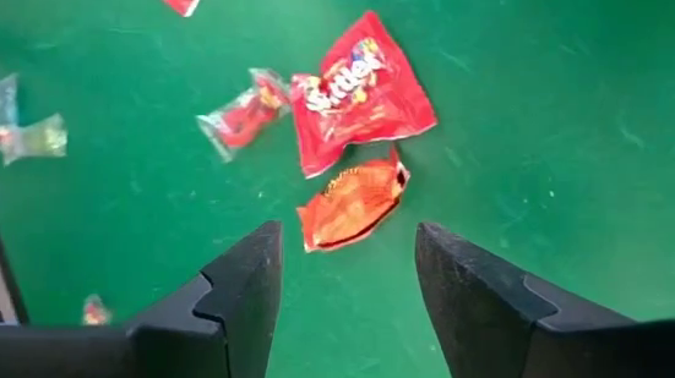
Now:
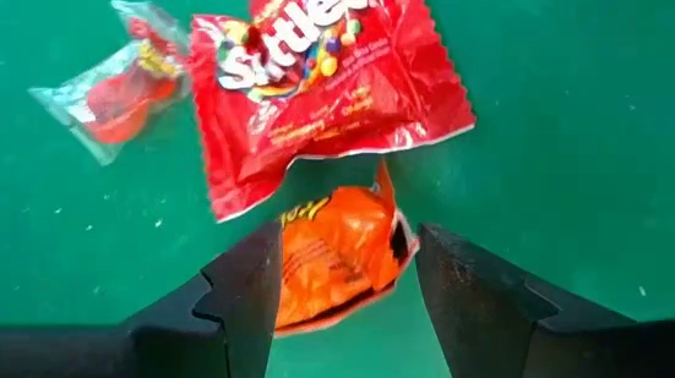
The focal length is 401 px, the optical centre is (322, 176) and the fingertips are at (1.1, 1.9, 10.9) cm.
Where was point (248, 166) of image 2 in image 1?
[322, 148]
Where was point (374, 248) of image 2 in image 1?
[389, 183]
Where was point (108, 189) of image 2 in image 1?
[229, 175]
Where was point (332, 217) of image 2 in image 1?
[367, 171]
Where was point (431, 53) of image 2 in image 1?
[413, 89]
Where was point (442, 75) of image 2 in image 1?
[419, 99]
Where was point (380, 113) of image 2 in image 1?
[389, 119]
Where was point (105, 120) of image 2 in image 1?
[236, 132]
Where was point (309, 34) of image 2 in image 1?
[353, 82]
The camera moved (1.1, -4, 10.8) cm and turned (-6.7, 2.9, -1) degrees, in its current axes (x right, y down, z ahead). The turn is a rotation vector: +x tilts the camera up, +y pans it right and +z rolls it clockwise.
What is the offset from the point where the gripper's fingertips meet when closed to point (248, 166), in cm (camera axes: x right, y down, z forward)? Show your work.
Same point in image 1: (322, 148)
Lens distortion: small
With the camera's turn undone = (322, 148) rotated by (6.7, -2.9, 1) degrees = (302, 100)
Disparity in y = 100 - 166 = -66 px
Pixels from centre = 100 - 176 = -76 px
Depth = (focal length * move down - pixels from centre * move ahead) / disparity = (401 * (-4) - (-76) * 10.8) / (-66) = (-1604 - (-820.8)) / (-66) = -783.2 / (-66) = 11.9 cm
Right of the camera = (x - centre x) * depth / focal length = (248 - 322) * 11.9 / 401 = -2.2 cm
Down from the camera = (y - centre y) * depth / focal length = (166 - 176) * 11.9 / 401 = -0.3 cm
From the fingertips = (right, down, depth) - fingertips = (-2.2, -0.3, 11.9) - (1.1, 1.9, 10.9) = (-3.3, -2.2, 1.0) cm
Would the fingertips close on that exact spot? no
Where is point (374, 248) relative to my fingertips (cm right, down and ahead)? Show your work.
Same point in image 1: (389, 183)
Lens distortion: small
With the camera's turn undone = (389, 183) rotated by (6.7, -2.9, 1) degrees = (369, 137)
Disparity in y = 137 - 248 = -111 px
Pixels from centre = 137 - 176 = -39 px
Depth = (focal length * move down - pixels from centre * move ahead) / disparity = (401 * (-4) - (-39) * 10.8) / (-111) = (-1604 - (-421.2)) / (-111) = -1182.8 / (-111) = 10.7 cm
Right of the camera = (x - centre x) * depth / focal length = (374 - 322) * 10.7 / 401 = 1.4 cm
Down from the camera = (y - centre y) * depth / focal length = (248 - 176) * 10.7 / 401 = 1.9 cm
From the fingertips = (right, down, depth) - fingertips = (1.4, 1.9, 10.7) - (1.1, 1.9, 10.9) = (0.3, 0.0, -0.2) cm
Would the fingertips close on that exact spot? yes
